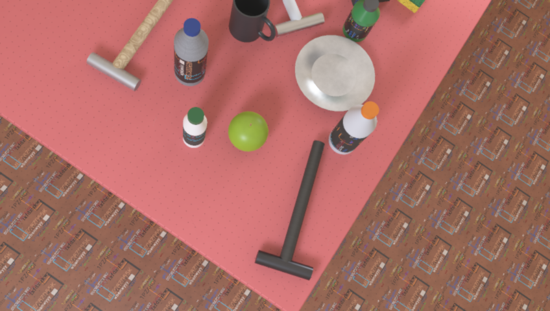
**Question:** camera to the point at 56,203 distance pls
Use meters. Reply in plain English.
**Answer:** The point at 56,203 has a depth from the camera of 1.99 meters.

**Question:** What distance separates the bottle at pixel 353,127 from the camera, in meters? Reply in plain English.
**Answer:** The camera is separated from the bottle at pixel 353,127 by 1.11 meters.

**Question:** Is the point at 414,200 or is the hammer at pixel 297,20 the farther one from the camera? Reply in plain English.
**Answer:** Of the point at 414,200 and the hammer at pixel 297,20, the one farther from the camera is the point at 414,200.

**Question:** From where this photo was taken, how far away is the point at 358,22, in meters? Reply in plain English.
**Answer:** The point at 358,22 has a depth from the camera of 1.24 meters.

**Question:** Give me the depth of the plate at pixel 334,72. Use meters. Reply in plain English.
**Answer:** The camera is separated from the plate at pixel 334,72 by 1.28 meters.

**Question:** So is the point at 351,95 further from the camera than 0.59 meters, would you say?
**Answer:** yes

